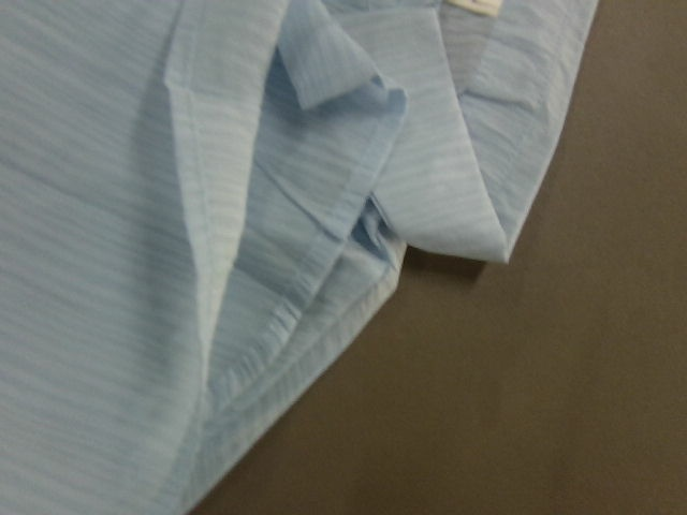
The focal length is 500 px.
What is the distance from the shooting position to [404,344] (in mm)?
186

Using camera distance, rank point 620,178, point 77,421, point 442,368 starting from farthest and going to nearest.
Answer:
point 620,178 > point 442,368 > point 77,421

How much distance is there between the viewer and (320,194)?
0.590 ft

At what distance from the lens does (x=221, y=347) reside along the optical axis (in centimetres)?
17.3

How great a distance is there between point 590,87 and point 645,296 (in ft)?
0.30

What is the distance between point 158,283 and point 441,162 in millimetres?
113

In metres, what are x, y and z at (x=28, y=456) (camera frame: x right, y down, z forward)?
(-0.102, 0.065, 0.159)

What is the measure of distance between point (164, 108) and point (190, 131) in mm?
13

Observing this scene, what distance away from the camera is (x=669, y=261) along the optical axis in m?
0.21

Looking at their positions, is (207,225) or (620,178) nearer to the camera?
(207,225)

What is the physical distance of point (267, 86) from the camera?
18.7 centimetres

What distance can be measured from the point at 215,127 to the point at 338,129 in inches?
1.79

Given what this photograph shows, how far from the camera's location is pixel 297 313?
17.7 cm

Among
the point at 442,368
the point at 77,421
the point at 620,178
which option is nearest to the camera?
the point at 77,421

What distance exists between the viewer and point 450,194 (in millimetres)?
186

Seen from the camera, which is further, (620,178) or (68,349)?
(620,178)

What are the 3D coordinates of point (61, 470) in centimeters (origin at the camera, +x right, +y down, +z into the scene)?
(-9.2, 7.0, 16.0)

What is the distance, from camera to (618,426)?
0.635 feet

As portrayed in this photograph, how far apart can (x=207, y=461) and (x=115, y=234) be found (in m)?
0.08

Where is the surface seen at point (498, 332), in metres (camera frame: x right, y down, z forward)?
(0.059, 0.029, 0.192)

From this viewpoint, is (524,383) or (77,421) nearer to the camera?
(77,421)

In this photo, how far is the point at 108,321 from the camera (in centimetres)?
16.9

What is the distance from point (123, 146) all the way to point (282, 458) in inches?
4.88
